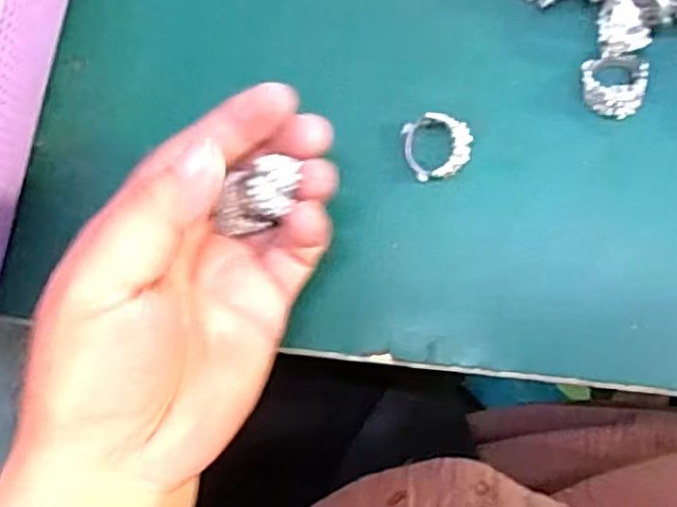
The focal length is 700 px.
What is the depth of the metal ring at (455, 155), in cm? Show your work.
Edges: (401, 137), (473, 137)
True span ≈ 2.8 cm
Span in the image = 473 − 401 = 72 px
Depth = focal length × true span / span in the image = 700 × 2.8 / 72 = 27.2 cm
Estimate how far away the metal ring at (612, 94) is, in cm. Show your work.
Edges: (580, 82), (647, 82)
True span ≈ 2.5 cm
Span in the image = 647 − 580 = 67 px
Depth = focal length × true span / span in the image = 700 × 2.5 / 67 = 26.1 cm
